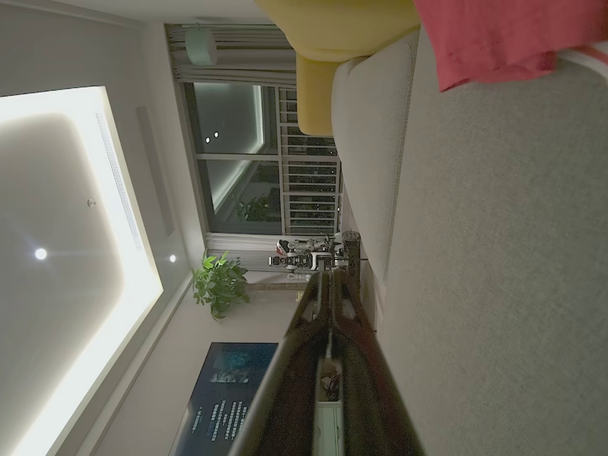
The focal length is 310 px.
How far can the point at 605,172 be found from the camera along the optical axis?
124 mm

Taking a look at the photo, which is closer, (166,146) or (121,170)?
(121,170)

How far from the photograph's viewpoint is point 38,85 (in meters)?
2.30

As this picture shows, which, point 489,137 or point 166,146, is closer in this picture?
point 489,137

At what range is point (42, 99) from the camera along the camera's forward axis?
2.39m

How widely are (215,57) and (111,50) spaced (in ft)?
3.07

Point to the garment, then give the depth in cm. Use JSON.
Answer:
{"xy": [509, 38], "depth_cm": 14.2}

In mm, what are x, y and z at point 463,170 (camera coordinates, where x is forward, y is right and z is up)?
(234, 122, 44)

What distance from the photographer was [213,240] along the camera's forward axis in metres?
4.54

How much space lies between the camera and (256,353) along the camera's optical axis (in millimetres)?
3193

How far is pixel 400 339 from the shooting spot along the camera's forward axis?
0.36 m

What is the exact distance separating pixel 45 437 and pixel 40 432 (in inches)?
2.30

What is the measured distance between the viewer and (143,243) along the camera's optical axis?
11.071ft

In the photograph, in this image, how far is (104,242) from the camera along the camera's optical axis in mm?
3012

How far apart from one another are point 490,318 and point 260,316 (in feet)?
12.19

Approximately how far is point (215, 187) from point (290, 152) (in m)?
1.17

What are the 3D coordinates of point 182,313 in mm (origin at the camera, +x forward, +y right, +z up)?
(3842, -1488, -1054)

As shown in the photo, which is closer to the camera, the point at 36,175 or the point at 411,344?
the point at 411,344
